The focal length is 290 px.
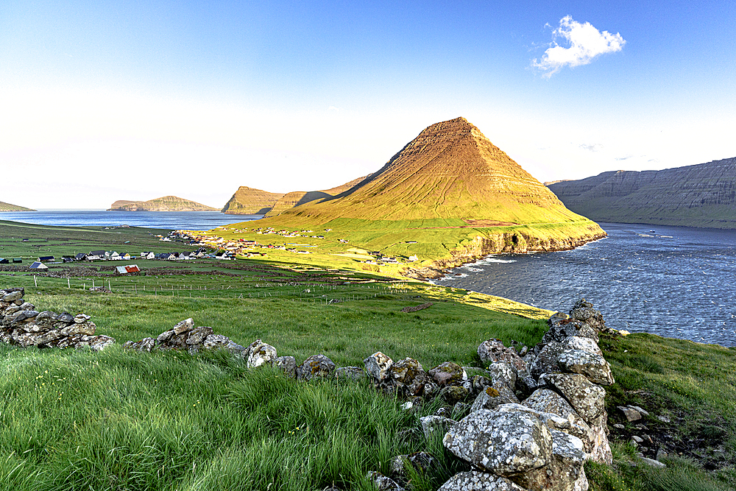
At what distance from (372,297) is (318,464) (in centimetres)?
5826

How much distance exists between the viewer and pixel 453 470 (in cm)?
426

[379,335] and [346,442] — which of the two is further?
[379,335]

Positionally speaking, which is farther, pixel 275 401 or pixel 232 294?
pixel 232 294

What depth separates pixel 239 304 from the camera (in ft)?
129

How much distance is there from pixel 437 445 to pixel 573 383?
13.2ft

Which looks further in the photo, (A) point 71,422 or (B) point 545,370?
(B) point 545,370

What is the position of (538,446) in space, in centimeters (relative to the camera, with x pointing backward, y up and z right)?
(-381, -261, 221)

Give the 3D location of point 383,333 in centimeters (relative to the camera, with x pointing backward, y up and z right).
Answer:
(-2519, -757, 129)

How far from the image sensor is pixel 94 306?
1041 inches

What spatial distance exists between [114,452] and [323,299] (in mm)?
51687

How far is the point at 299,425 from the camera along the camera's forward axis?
209 inches

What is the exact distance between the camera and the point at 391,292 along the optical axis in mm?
68688

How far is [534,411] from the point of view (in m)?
4.60

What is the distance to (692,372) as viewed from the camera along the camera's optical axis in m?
14.3

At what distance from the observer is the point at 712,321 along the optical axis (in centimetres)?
6094

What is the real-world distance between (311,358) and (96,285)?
64.6 meters

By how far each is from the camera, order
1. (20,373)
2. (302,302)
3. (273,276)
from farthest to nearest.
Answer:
1. (273,276)
2. (302,302)
3. (20,373)

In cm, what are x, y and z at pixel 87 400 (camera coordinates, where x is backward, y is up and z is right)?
(-542, -286, -518)

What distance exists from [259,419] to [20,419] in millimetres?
3456

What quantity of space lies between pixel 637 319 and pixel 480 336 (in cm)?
6435

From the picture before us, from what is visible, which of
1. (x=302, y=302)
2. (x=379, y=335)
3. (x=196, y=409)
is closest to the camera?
(x=196, y=409)

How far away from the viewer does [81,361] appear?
26.7 feet
